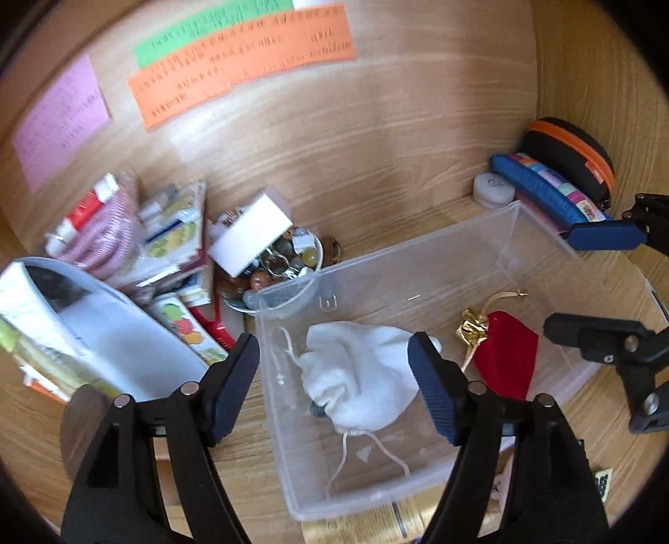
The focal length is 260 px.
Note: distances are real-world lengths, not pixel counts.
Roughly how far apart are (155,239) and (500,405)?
0.223m

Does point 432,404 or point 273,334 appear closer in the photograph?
point 432,404

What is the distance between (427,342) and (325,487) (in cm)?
13.9

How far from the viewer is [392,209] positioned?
0.315 meters

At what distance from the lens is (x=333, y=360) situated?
0.163 meters

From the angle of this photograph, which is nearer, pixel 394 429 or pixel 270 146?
pixel 394 429

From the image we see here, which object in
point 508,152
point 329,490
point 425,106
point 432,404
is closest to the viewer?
point 432,404

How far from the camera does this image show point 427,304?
0.766 feet

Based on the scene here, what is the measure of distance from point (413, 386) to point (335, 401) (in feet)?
0.208

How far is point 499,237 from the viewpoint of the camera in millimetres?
218

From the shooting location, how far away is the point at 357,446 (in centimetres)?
16.0

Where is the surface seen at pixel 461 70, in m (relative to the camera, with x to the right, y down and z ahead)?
(0.153, -0.241, 0.209)

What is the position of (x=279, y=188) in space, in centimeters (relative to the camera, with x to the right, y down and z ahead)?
(-5.8, -8.6, 25.4)

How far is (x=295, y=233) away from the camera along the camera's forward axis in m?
0.253

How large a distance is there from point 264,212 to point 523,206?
23.4 centimetres

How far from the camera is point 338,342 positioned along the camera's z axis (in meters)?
0.181

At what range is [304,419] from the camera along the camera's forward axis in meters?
0.158

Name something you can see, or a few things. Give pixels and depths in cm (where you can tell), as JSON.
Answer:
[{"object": "clear plastic bin", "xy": [418, 259]}, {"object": "white box", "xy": [251, 234], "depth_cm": 19.9}, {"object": "white drawstring pouch", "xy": [359, 372], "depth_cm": 15.7}]
